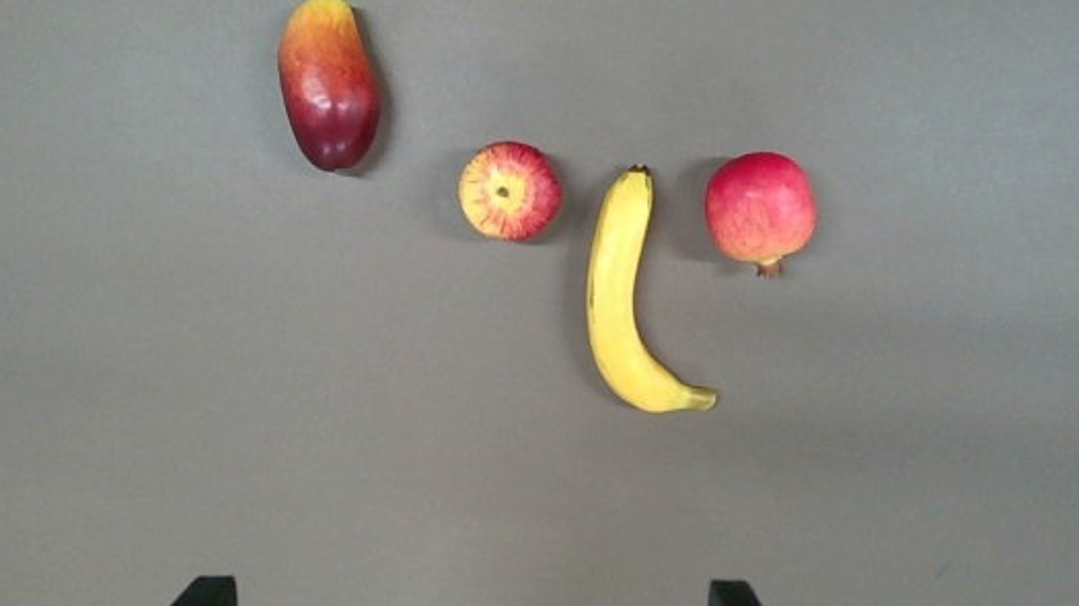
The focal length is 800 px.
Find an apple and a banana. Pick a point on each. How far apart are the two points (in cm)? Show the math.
Apple: pixel (508, 187), depth ~ 54.4 cm
Banana: pixel (642, 383), depth ~ 59.6 cm
Offset in the image plane ~ 16.9 cm
Depth offset = 59.6 - 54.4 = 5.2 cm
Straight-line distance = sqrt(offset in the image plane**2 + depth offset**2) = sqrt(16.9**2 + 5.2**2) = 17.7 cm
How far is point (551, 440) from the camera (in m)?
0.643
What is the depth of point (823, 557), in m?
0.647
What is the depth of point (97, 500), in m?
0.673
